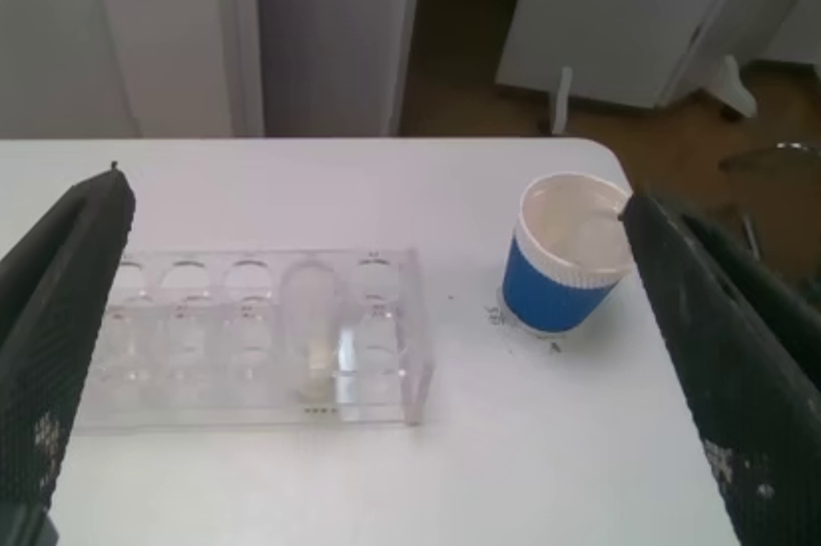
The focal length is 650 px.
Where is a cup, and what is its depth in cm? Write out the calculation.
Location: (570, 260)
Opposite edges: (555, 332), (588, 176)
Size in pixels = √((588 - 555)² + (332 - 176)²) = 159 px
Actual size ≈ 10.0 cm
Depth = focal length × actual size / size in pixels = 650 × 10.0 / 159 = 40.9 cm
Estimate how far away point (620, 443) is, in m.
0.381
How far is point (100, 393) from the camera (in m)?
0.387
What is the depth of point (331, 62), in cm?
123.1
